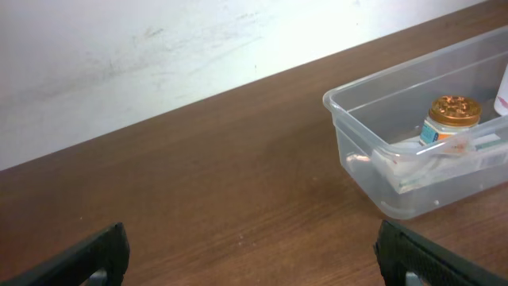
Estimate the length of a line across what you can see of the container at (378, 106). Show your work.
Real size ≈ 16.0 cm
Edge pixels: (412, 60), (461, 198)
Apparent size = √((461 - 412)² + (198 - 60)²) = 146 px
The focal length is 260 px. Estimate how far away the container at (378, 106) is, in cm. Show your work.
Distance from the camera = focal length × real size / apparent size = 260 × 16.0 / 146 = 28.5 cm
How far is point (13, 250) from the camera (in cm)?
36.2
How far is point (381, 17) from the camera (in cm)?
62.4
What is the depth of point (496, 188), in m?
0.256
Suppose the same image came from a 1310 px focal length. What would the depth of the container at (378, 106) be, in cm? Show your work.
Distance from the camera = focal length × real size / apparent size = 1310 × 16.0 / 146 = 143.6 cm
